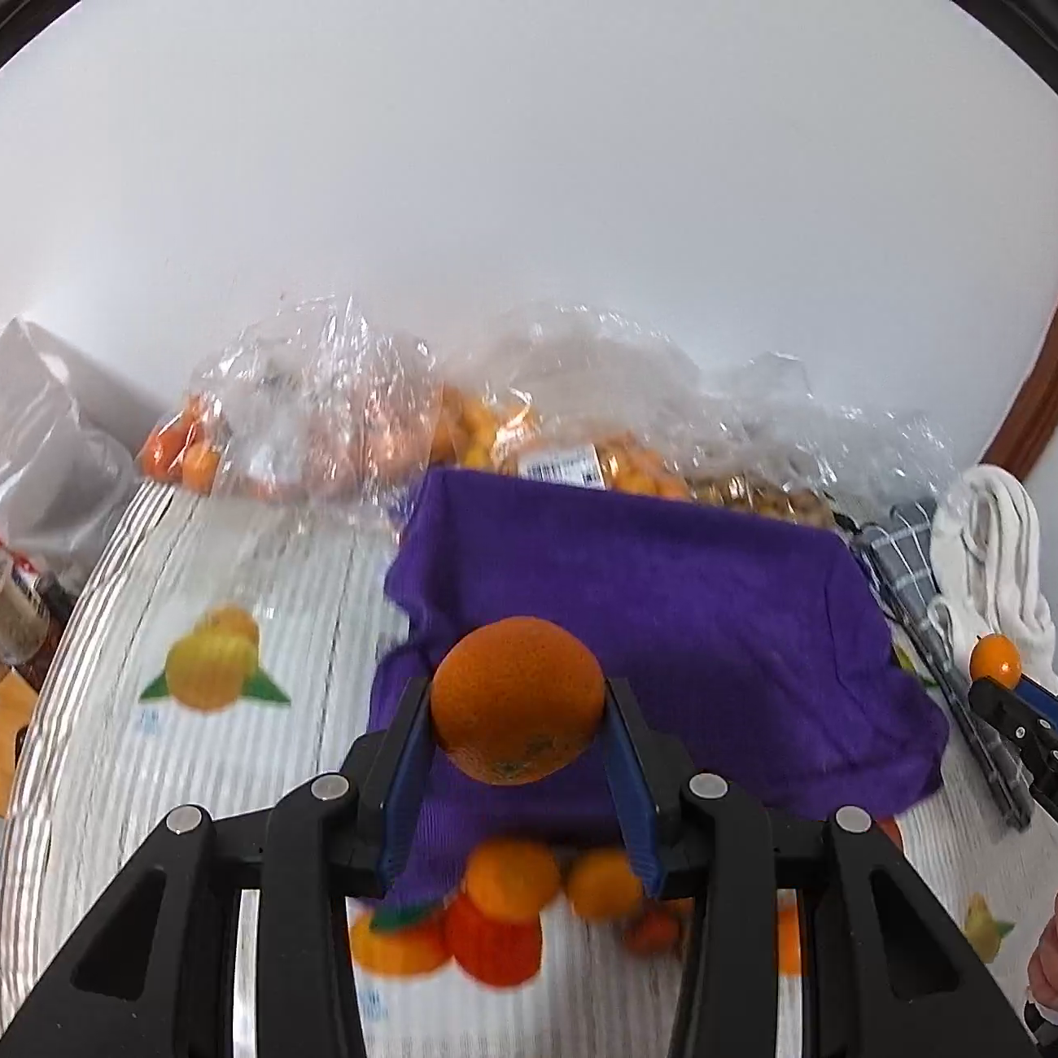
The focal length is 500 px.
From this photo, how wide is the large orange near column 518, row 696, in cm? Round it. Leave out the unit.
4
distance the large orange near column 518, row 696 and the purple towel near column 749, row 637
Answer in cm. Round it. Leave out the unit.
26
